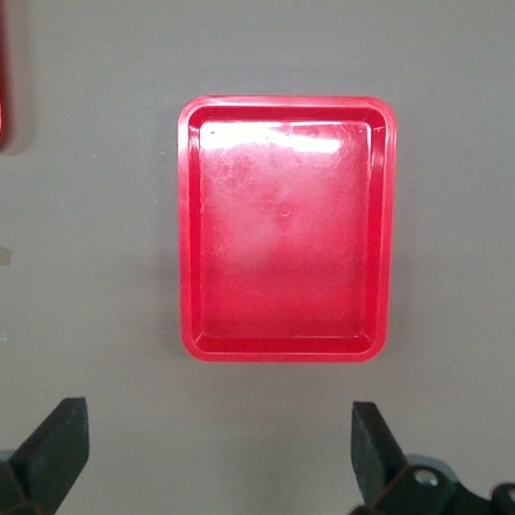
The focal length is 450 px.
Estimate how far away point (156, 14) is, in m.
0.550
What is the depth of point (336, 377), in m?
0.615
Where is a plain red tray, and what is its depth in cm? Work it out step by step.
Pixel: (286, 176)
Edges: (287, 97), (287, 360)
Size in the image = 360 − 97 = 263 px
Actual size ≈ 32.8 cm
Distance from the camera = focal length × actual size ÷ size in the image = 450 × 32.8 ÷ 263 = 56.1 cm
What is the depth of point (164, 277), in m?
0.597
